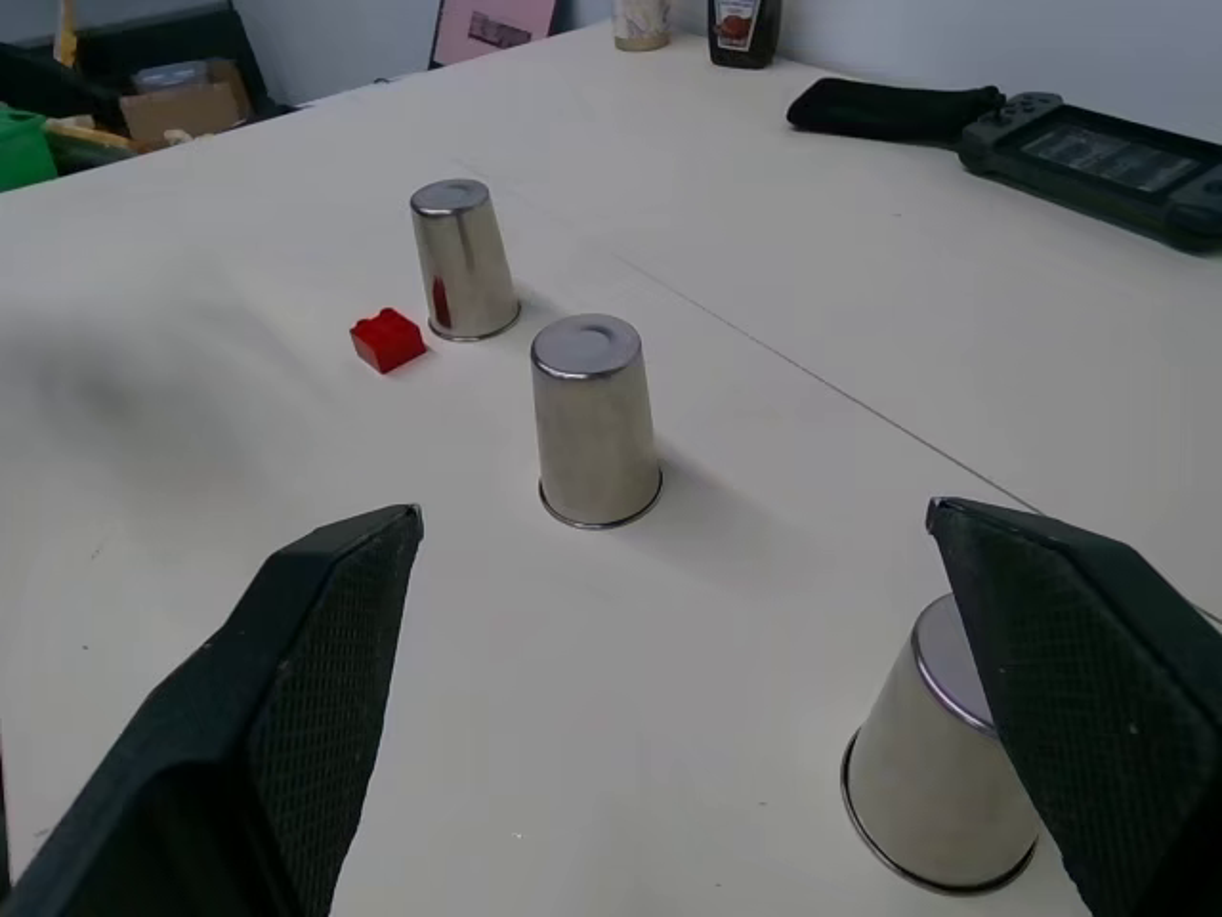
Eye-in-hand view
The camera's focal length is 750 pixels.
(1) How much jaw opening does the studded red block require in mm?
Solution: 36
